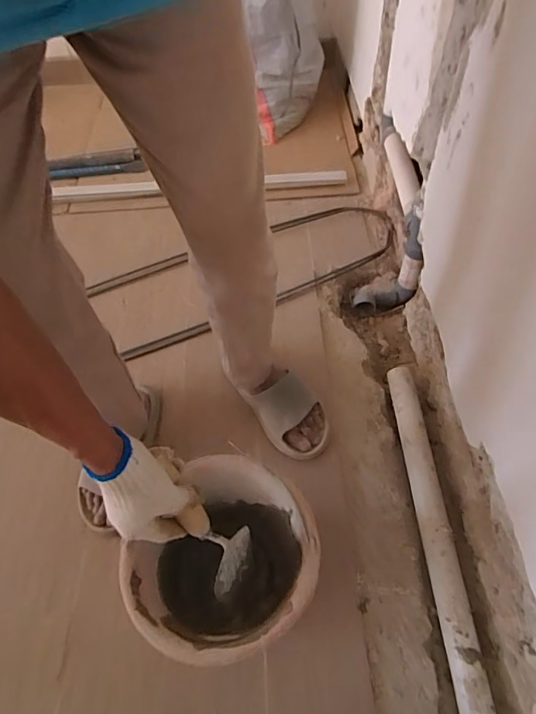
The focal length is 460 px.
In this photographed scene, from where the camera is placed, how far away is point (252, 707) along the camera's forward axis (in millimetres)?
631

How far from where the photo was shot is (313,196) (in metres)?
1.22

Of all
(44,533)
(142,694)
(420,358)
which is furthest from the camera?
(420,358)

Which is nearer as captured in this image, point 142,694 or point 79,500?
point 142,694

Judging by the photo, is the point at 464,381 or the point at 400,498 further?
the point at 400,498

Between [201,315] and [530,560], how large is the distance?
752 millimetres

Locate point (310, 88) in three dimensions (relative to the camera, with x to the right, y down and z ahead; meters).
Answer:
(0.127, -0.792, 1.368)

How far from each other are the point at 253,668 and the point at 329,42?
5.447 ft

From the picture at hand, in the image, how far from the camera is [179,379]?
943 millimetres

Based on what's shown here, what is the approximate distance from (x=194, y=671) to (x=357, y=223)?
3.265ft

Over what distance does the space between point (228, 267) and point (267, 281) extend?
0.09m

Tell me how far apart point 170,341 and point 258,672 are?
60.7cm

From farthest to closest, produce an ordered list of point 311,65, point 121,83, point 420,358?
point 311,65 → point 420,358 → point 121,83

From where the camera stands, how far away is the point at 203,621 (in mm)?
665

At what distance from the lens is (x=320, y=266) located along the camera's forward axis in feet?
3.59

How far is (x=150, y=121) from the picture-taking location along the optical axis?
444 mm

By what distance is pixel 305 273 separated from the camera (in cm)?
108.6

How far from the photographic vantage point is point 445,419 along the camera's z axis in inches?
33.43

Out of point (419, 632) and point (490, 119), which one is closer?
point (490, 119)

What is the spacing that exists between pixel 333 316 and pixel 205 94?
647 millimetres

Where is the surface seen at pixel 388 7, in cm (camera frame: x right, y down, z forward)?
(25.1, -73.0, 96.8)

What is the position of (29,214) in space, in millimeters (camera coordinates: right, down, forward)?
(-213, -128, 414)

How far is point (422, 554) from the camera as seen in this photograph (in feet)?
2.44
